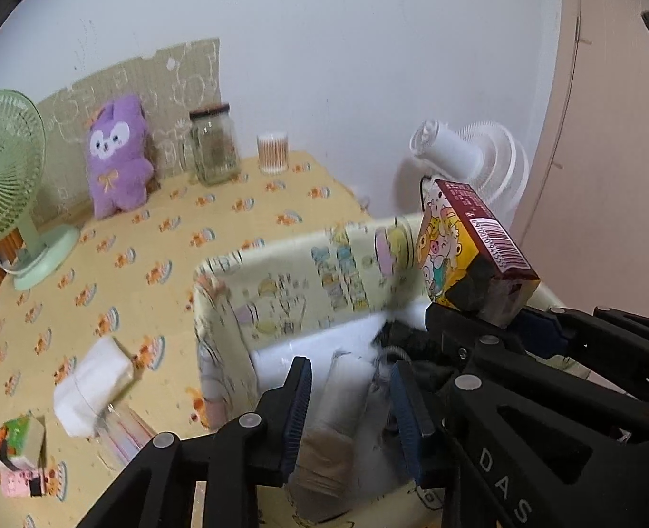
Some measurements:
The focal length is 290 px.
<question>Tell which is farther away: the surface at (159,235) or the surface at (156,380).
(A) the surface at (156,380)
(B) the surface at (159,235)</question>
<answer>B</answer>
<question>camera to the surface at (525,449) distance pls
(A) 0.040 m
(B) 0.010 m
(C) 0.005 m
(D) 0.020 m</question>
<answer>A</answer>
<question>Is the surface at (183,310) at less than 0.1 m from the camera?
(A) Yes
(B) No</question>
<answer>B</answer>
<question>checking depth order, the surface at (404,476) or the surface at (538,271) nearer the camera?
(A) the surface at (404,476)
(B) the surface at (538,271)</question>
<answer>A</answer>
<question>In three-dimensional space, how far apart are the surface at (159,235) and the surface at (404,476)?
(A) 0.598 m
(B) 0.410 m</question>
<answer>B</answer>
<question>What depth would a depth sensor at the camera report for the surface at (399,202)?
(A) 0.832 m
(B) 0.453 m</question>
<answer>A</answer>
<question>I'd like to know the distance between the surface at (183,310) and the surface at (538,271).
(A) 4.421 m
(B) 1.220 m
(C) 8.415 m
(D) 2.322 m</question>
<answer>B</answer>
